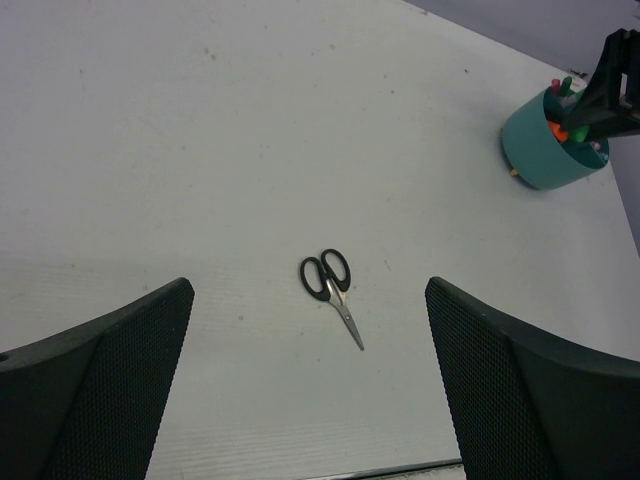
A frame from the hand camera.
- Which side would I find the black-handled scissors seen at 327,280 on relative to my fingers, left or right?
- Right, as far as I can tell.
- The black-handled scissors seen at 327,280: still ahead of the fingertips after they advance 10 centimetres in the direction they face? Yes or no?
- yes
